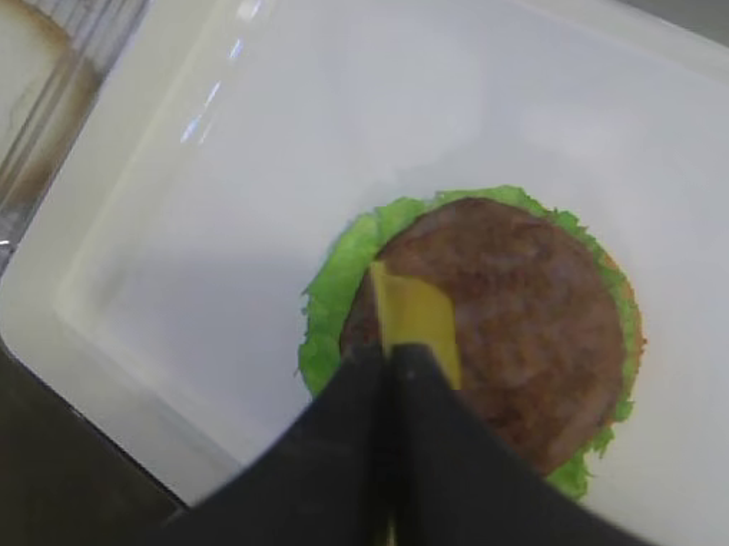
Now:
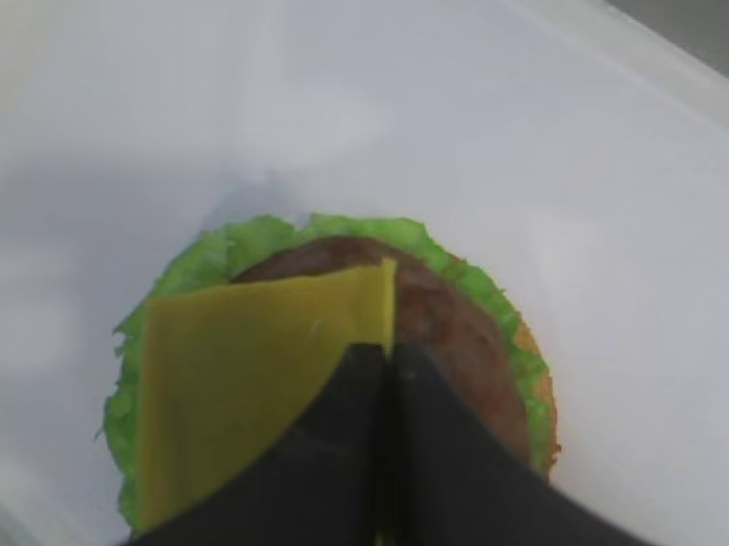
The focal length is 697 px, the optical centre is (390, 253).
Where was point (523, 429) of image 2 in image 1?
[614, 315]
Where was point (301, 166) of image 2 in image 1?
[419, 163]
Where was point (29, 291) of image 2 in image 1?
[224, 283]
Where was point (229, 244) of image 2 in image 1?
[378, 221]
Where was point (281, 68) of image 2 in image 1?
[395, 92]
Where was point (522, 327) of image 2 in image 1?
[604, 253]
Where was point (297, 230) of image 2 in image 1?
[426, 204]
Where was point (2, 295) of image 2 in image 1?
[204, 289]
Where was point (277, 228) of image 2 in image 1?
[411, 205]
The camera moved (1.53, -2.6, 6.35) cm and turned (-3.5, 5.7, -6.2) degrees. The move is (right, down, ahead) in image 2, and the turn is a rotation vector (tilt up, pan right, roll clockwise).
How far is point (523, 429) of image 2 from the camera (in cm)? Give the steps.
Match in image 1: (614, 315)
Lens distortion: small
Corrected for the turn = (614, 315) rotated by (3.5, -5.7, 6.2) degrees = (534, 291)
Shift in y = 291 - 429 = -138 px
Pixels from centre = 291 - 253 = 38 px
Depth = (focal length * move down - pixels from centre * move ahead) / shift = (697 * (-2.6) - 38 * 6.35) / (-138) = (-1812.2 - 241.3) / (-138) = -2053.5 / (-138) = 14.9 cm
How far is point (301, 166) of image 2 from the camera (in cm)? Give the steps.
Match in image 1: (419, 163)
Lens distortion: small
Corrected for the turn = (419, 163) rotated by (3.5, -5.7, 6.2) degrees = (362, 119)
Shift in x = 362 - 301 = 61 px
Pixels from centre = 362 - 390 = -28 px
Depth = (focal length * move right - pixels from centre * move ahead) / shift = (697 * 1.53 - (-28) * 6.35) / 61 = (1066.41 - (-177.8)) / 61 = 1244.21 / 61 = 20.4 cm
